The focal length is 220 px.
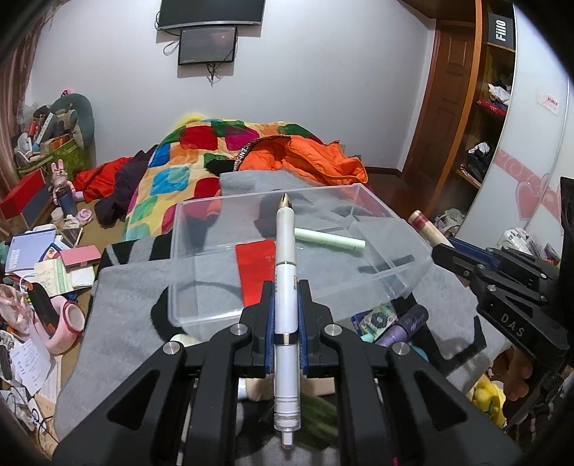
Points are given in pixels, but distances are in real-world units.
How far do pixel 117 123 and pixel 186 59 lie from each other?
72.3cm

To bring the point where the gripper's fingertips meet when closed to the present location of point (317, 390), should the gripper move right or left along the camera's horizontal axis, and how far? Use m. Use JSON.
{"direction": "right", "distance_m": 0.025}

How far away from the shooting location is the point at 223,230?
280 mm

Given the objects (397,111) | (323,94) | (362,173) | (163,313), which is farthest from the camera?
(397,111)

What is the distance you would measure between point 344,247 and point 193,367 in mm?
265

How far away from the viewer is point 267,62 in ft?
4.255

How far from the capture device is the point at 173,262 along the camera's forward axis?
0.554ft

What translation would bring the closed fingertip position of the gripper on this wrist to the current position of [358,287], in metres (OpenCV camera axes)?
(0.060, 0.012, 0.043)

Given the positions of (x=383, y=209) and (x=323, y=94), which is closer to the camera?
(x=383, y=209)

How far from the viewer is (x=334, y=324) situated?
8.1 cm

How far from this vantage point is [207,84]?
1283mm

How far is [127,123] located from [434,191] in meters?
2.310

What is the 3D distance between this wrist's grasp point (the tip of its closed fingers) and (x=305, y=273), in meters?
0.142

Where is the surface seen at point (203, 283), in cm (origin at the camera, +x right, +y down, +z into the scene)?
(-9.9, 6.1, 24.2)

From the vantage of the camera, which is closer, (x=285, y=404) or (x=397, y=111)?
(x=285, y=404)

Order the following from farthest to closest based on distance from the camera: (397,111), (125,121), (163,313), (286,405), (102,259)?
1. (397,111)
2. (125,121)
3. (102,259)
4. (163,313)
5. (286,405)

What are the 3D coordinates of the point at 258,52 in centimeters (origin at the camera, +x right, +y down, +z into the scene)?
(-21.5, -132.4, 121.7)

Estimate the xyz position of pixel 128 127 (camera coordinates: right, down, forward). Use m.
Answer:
(-1.237, -0.812, 1.244)

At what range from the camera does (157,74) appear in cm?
107.7

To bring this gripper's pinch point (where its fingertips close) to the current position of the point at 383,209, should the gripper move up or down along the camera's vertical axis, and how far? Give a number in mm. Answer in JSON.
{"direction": "up", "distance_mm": 64}

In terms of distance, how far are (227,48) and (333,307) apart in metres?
1.662

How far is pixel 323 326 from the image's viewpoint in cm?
8.0

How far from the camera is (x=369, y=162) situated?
7.287 ft

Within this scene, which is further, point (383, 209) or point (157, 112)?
point (157, 112)

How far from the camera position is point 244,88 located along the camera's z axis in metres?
1.394

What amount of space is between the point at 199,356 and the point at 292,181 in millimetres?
462

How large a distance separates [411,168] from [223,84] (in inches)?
81.25
